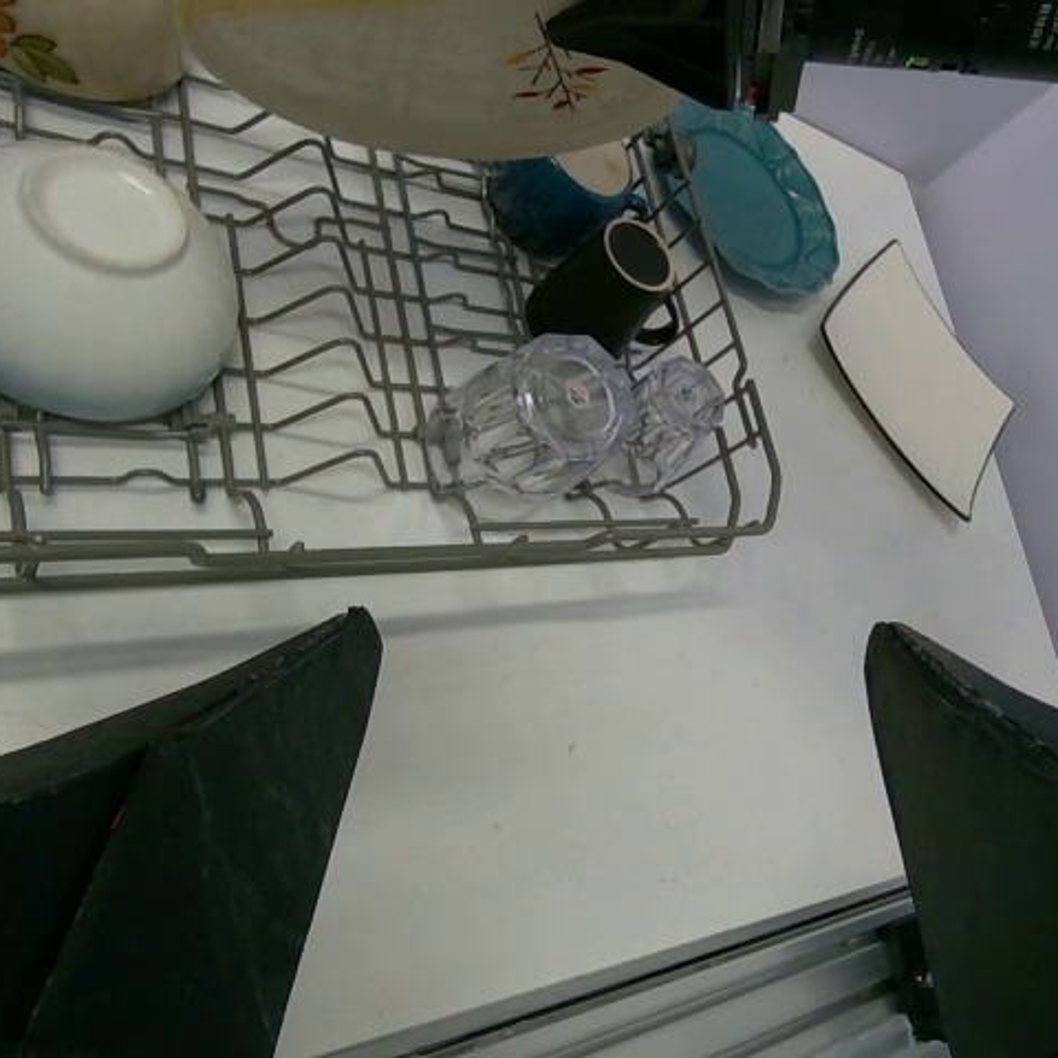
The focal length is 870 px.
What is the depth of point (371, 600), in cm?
42.3
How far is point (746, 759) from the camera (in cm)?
53.5
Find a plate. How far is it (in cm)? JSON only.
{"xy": [448, 78], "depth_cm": 37.5}
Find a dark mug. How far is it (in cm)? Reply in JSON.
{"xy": [609, 285], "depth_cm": 48.9}
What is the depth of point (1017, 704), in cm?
10.4
